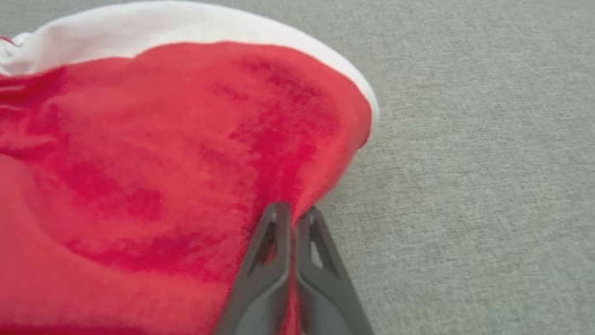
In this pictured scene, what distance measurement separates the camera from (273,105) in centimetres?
10.9

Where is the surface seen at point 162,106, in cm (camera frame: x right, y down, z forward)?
(-3.8, -1.7, 11.2)

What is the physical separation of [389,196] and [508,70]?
0.330 ft

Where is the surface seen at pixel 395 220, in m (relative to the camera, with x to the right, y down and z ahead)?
(0.034, 0.019, 0.143)

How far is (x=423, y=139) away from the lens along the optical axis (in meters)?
0.17

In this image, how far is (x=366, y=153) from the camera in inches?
6.34

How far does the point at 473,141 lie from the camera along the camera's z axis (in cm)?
16.8

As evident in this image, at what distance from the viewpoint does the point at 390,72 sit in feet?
0.63

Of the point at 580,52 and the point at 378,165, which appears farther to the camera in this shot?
the point at 580,52

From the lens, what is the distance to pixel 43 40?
0.12 m

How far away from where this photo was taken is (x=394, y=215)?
0.14 meters

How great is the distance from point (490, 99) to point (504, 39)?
0.05 meters

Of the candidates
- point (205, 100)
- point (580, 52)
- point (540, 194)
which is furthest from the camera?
point (580, 52)

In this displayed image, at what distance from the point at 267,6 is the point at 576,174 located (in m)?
0.17

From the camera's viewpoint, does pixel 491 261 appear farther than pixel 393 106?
No

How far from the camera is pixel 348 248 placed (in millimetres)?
136

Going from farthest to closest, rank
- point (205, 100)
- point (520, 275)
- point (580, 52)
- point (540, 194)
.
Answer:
point (580, 52) > point (540, 194) > point (520, 275) > point (205, 100)

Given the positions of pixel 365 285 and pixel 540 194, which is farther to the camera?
pixel 540 194

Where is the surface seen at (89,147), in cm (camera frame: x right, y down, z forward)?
(-6.0, -0.6, 11.3)

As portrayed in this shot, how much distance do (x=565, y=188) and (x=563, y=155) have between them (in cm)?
1.7

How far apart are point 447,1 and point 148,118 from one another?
0.647 feet

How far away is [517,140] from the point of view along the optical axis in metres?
0.17

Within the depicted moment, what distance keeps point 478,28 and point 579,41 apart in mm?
54
